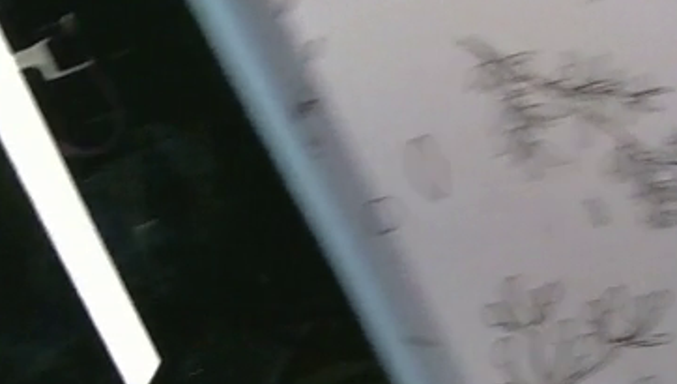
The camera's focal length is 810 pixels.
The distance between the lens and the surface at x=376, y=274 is 144 mm.
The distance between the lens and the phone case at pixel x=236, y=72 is 136 mm.
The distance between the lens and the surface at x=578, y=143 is 137 mm.
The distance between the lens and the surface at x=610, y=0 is 131 mm.
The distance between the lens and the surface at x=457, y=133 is 137 mm.
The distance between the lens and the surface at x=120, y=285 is 144 mm.
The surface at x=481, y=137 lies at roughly 137 mm from the camera.
